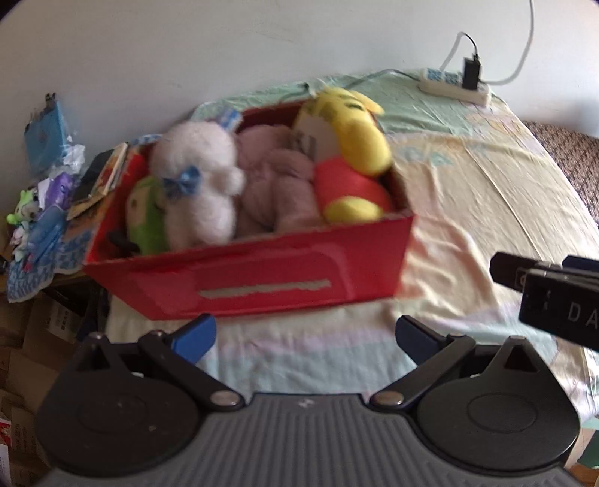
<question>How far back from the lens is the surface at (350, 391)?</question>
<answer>About 0.234 metres</answer>
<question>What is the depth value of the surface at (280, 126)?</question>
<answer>About 0.264 metres</answer>
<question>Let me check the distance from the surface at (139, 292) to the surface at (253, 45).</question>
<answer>About 0.598 metres</answer>
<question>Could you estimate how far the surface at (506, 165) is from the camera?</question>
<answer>About 0.360 metres</answer>
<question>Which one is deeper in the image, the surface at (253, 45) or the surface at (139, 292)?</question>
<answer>The surface at (253, 45)</answer>
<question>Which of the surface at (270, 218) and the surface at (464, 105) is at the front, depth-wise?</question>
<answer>The surface at (270, 218)</answer>
